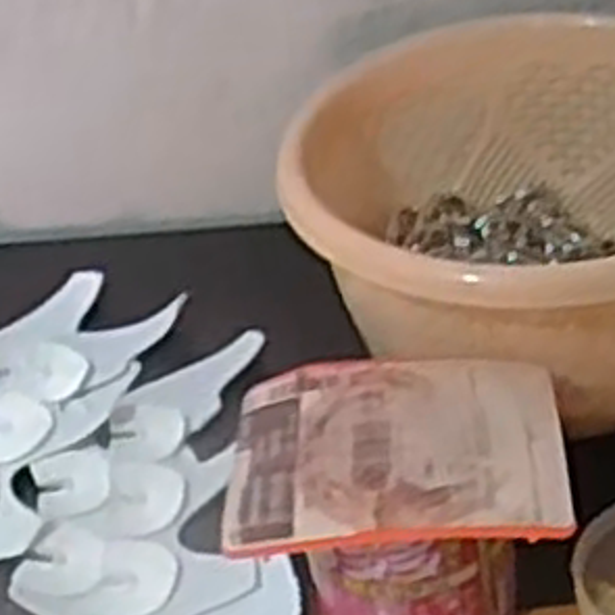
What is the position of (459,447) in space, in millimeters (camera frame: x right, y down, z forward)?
(44, 40, 403)

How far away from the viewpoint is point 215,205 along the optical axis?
63.7cm

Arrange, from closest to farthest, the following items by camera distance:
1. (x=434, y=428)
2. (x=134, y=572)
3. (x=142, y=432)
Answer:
1. (x=434, y=428)
2. (x=134, y=572)
3. (x=142, y=432)

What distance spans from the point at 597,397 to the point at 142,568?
0.529 ft

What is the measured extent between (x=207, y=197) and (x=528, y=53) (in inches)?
6.70

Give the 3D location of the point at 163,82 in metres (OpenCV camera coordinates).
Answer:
(-0.060, -0.096, 0.607)

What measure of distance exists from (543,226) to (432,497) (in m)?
0.195

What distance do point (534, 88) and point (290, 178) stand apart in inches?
5.09

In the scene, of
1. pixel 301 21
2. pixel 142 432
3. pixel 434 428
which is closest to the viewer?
pixel 434 428

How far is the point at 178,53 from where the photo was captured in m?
0.599

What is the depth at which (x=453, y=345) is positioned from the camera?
450 mm

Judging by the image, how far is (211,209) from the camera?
0.638m

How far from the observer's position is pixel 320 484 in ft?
1.310

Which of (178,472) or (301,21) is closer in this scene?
(178,472)

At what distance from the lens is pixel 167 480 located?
504 millimetres

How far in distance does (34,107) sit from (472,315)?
261 mm

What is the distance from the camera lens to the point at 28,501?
19.78 inches

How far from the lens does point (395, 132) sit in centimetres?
54.0

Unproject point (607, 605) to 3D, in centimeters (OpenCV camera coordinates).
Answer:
(9.4, 9.4, 43.4)

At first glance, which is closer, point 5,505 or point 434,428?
point 434,428

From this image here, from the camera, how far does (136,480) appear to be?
1.662 ft

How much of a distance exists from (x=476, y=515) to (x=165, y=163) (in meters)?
0.295
